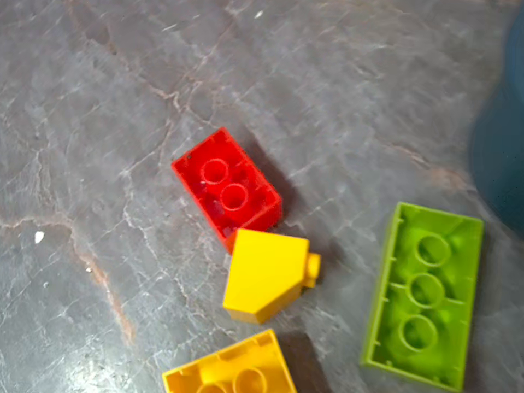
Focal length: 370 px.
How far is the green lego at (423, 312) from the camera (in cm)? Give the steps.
Real size ≈ 6.3 cm
Edge pixels: (411, 377), (444, 212)
Size in the image = √((444 - 411)² + (377 - 212)²) = 168 px
Distance from the camera = focal length · real size / size in the image = 370 · 6.3 / 168 = 13.9 cm
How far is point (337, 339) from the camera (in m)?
0.163
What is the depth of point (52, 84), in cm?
24.3
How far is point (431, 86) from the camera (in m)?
0.193
